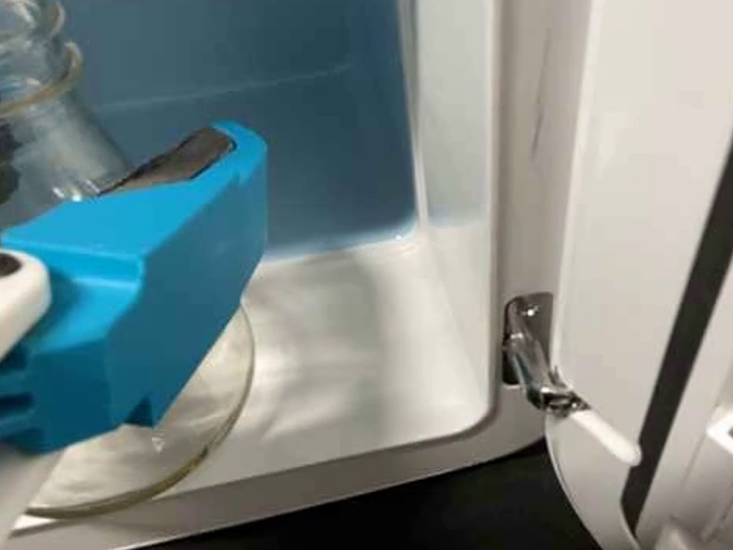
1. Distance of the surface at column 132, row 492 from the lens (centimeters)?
18.7 centimeters
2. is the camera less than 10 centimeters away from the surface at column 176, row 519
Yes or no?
No
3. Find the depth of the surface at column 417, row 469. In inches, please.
7.6 inches
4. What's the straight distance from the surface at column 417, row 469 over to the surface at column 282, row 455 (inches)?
1.5 inches
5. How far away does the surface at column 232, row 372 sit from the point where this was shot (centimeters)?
19.4 centimeters
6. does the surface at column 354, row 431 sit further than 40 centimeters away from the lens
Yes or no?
No
